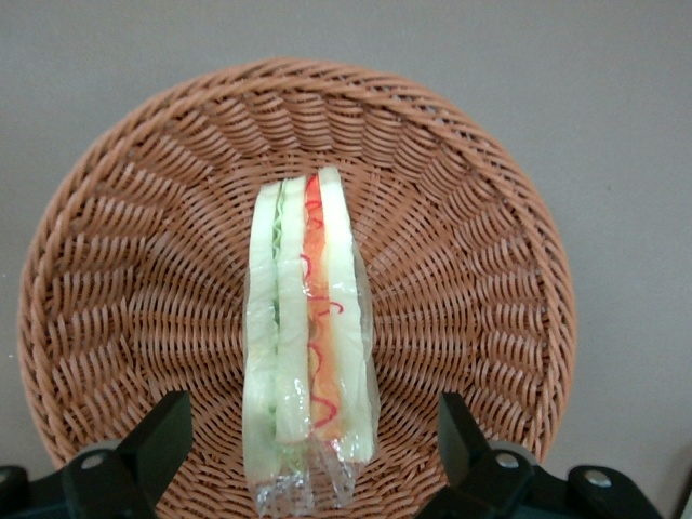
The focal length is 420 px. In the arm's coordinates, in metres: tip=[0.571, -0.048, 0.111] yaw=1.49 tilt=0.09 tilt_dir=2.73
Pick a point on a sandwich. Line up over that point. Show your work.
Sandwich: at (308, 336)
Where the gripper would land: (317, 399)
Offset right in the picture ~ -0.003 m
Offset up in the picture ~ 0.026 m
Picture right, in the arm's axes = (cos(yaw), sin(yaw)) = (cos(1.49), sin(1.49)) = (0.081, 0.997)
Picture up, in the arm's axes = (-sin(yaw), cos(yaw)) = (-0.997, 0.081)
Move = offset right * picture right + offset up * picture up = -0.003 * (0.081, 0.997) + 0.026 * (-0.997, 0.081) = (-0.026, -0.001) m
Target = tip + move = (0.571, -0.048) + (-0.026, -0.001) = (0.545, -0.049) m
Length of the move = sqrt((-0.026)**2 + (-0.001)**2) = 0.026 m
Already lined up (within 0.02 m)? 0.026 >= 0.02, so no
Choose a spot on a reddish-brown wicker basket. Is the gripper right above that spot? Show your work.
Reddish-brown wicker basket: at (475, 216)
Where the gripper would land: (317, 399)
Offset right in the picture ~ 0.087 m
Offset up in the picture ~ 0.073 m
Picture right, in the arm's axes = (cos(yaw), sin(yaw)) = (cos(1.49), sin(1.49)) = (0.081, 0.997)
Picture up, in the arm's axes = (-sin(yaw), cos(yaw)) = (-0.997, 0.081)
Move = offset right * picture right + offset up * picture up = 0.087 * (0.081, 0.997) + 0.073 * (-0.997, 0.081) = (-0.066, 0.093) m
Target = tip + move = (0.571, -0.048) + (-0.066, 0.093) = (0.505, 0.045) m
Length of the move = sqrt((-0.066)**2 + 0.093**2) = 0.114 m
Lined up (within 0.02 m)? 0.114 >= 0.02, so no
